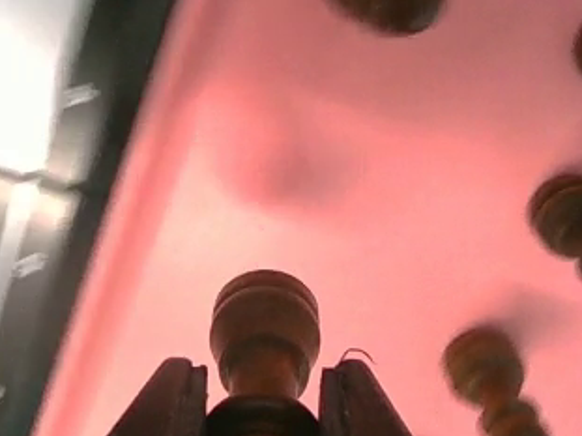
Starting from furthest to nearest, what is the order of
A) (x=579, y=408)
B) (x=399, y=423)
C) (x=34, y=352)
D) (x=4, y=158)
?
(x=579, y=408) → (x=34, y=352) → (x=4, y=158) → (x=399, y=423)

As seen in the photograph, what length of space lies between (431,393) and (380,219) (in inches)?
1.80

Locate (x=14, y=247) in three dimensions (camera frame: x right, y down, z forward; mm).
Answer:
(-48, 5, 127)

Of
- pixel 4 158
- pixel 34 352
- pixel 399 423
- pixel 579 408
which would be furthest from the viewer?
pixel 579 408

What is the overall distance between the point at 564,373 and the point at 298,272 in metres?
0.064

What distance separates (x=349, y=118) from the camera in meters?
0.132

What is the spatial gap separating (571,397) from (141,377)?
3.71 inches

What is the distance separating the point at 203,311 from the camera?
0.495 ft

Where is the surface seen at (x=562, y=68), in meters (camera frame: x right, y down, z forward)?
(0.048, -0.027, 0.130)

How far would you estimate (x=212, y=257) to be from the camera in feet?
0.474

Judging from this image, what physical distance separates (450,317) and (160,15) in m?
0.087

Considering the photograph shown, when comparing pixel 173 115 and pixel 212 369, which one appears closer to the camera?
pixel 173 115

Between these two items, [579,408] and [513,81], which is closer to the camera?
[513,81]

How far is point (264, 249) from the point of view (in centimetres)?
14.5

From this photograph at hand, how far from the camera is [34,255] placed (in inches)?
5.03

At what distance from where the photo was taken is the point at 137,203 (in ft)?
0.436

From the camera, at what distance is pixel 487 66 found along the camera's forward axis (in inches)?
5.08

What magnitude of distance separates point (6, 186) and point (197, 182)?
3.4 cm

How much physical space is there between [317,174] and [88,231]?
4.3 cm

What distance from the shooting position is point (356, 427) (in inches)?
2.95

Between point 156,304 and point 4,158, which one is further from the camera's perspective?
point 156,304

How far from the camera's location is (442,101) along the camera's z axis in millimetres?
132

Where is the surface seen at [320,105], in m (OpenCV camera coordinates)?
(0.005, -0.020, 0.131)
